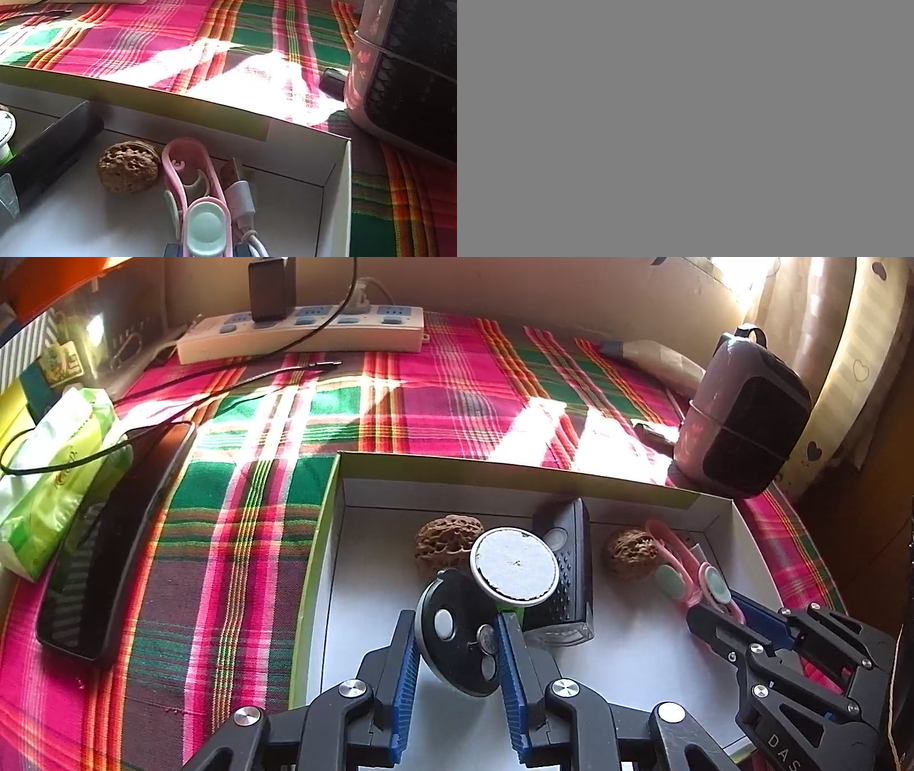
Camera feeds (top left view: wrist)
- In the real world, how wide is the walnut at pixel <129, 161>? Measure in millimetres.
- About 28 mm across.
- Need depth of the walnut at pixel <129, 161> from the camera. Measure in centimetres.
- 13.9 cm.
